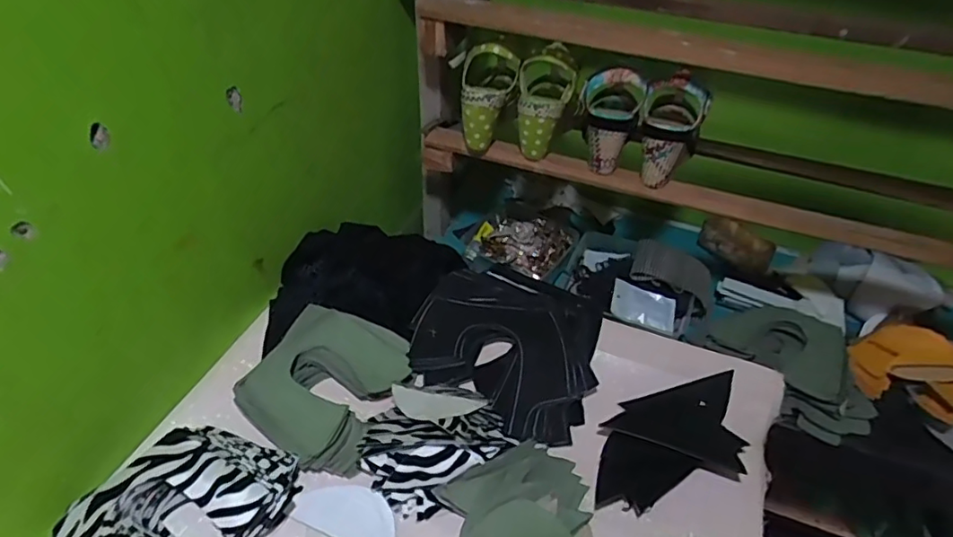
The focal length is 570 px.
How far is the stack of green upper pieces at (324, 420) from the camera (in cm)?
61.9
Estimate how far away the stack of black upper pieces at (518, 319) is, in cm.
68.6
